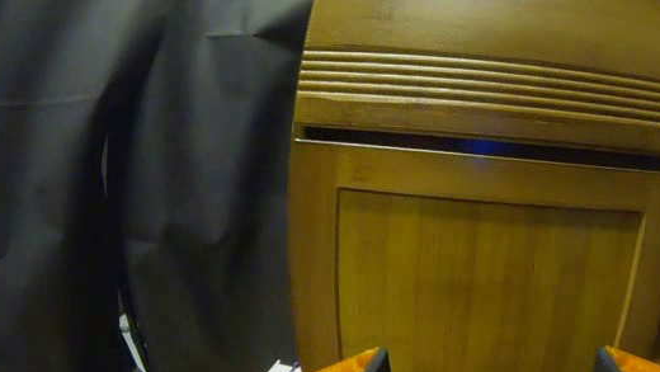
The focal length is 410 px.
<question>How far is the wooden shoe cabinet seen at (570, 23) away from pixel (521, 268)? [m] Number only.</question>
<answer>0.188</answer>
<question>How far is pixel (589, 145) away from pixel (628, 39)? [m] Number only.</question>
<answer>0.088</answer>
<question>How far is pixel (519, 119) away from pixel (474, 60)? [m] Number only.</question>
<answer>0.051</answer>
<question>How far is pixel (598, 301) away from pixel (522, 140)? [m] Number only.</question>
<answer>0.144</answer>
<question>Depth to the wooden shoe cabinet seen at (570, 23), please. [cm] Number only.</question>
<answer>20.5</answer>
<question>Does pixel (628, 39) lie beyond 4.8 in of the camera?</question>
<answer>Yes</answer>
